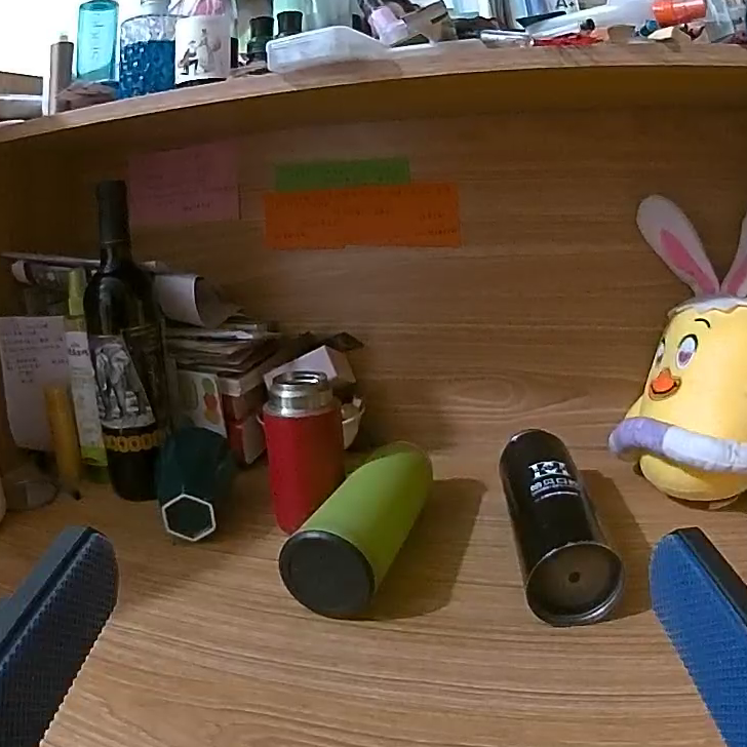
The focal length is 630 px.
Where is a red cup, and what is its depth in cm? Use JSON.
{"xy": [302, 448], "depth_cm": 48.0}
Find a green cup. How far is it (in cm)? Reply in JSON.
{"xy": [360, 531], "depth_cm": 39.6}
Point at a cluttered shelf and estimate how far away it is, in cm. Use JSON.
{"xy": [425, 72], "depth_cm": 38.8}
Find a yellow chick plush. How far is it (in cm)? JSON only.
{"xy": [717, 410], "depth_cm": 45.0}
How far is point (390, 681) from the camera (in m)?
0.331
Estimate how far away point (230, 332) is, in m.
0.607
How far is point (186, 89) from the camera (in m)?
0.434
